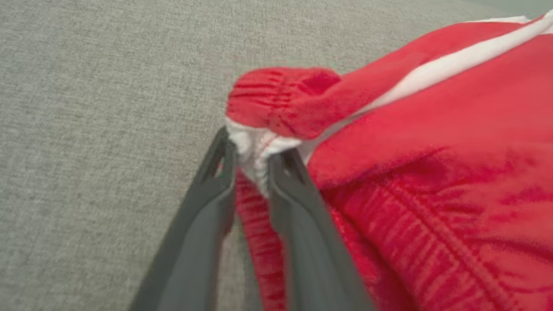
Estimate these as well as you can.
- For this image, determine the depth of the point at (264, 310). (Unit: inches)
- In this image, the depth of the point at (264, 310) is roughly 3.9 inches.
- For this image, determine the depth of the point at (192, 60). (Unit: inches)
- In this image, the depth of the point at (192, 60) is roughly 5.8 inches.
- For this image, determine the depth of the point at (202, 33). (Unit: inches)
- In this image, the depth of the point at (202, 33) is roughly 6.3 inches.
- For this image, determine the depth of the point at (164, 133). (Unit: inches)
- In this image, the depth of the point at (164, 133) is roughly 4.8 inches.
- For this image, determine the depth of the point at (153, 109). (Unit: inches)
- In this image, the depth of the point at (153, 109) is roughly 5.0 inches.
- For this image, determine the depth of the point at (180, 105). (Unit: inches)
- In this image, the depth of the point at (180, 105) is roughly 5.2 inches.
